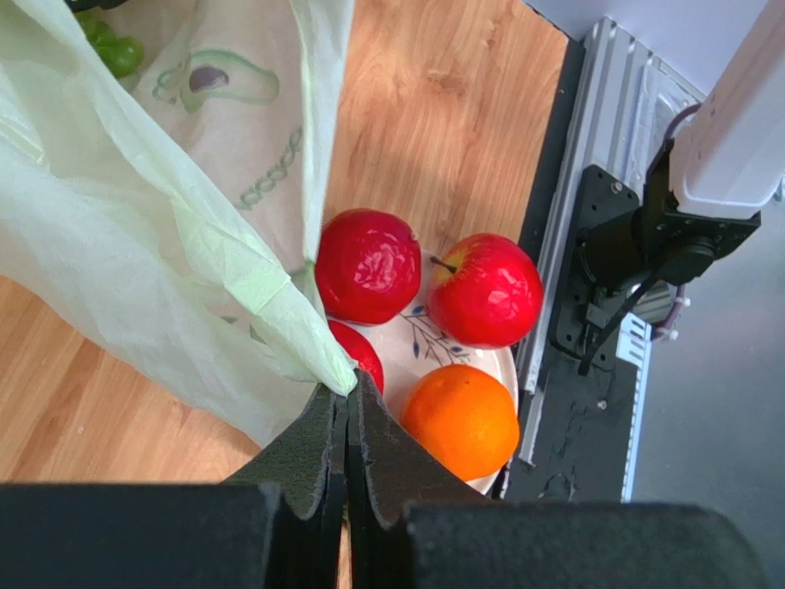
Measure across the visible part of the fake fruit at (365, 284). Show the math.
Actual span ≈ 7.1 cm
Opposite edges: (358, 325), (380, 211)
Span in pixels = sqrt((380 - 358)^2 + (325 - 211)^2) = 116 px
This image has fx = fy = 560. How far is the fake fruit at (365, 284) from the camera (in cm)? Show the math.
Distance from the camera = focal length * actual span / span in pixels = 560 * 7.1 / 116 = 34.3 cm
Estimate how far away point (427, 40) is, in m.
0.507
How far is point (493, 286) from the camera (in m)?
0.371
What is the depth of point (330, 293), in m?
0.342
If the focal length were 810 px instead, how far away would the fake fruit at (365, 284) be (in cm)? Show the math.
Distance from the camera = focal length * actual span / span in pixels = 810 * 7.1 / 116 = 49.6 cm
